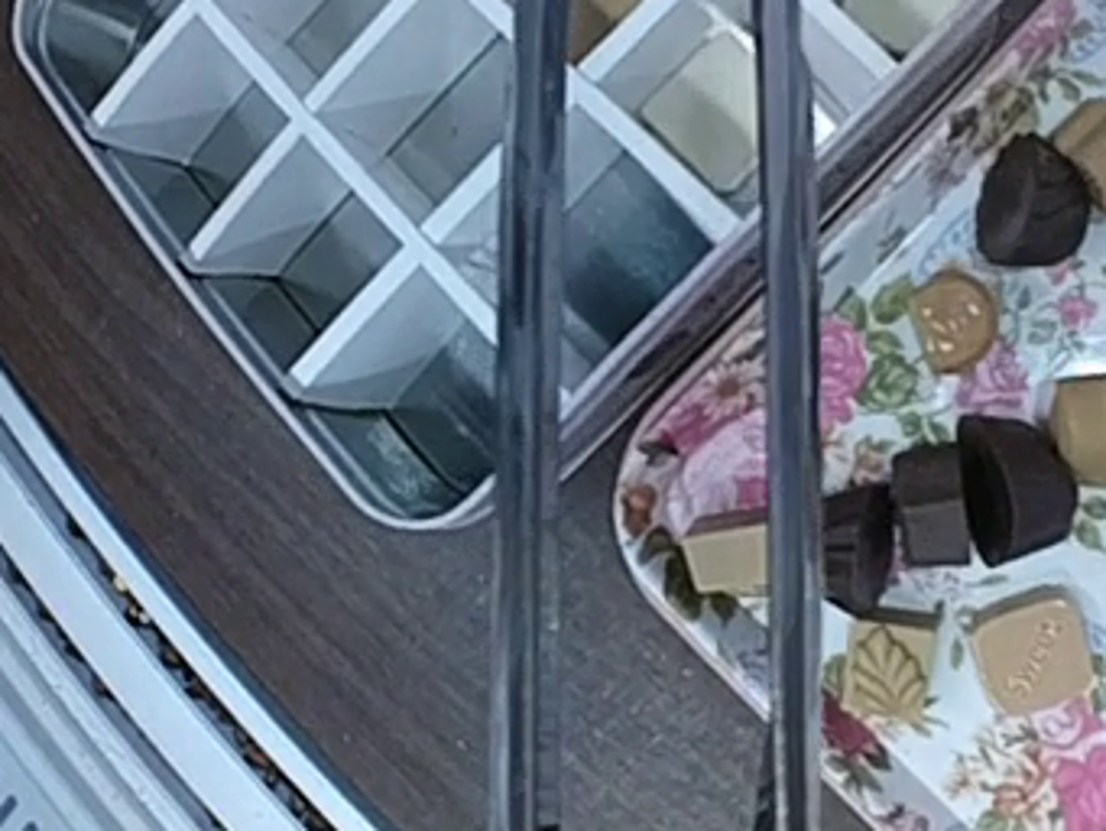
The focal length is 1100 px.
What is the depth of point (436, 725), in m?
0.266
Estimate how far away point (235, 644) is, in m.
0.280
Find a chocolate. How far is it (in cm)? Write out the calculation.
Location: (1036, 206)
Opposite edges: (1034, 137), (1034, 264)
Size in pixels = 264 - 137 = 127 px
Real size ~ 2.7 cm
Distance = focal length * real size / size in pixels = 1100 * 2.7 / 127 = 23.4 cm
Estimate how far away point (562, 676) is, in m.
0.260
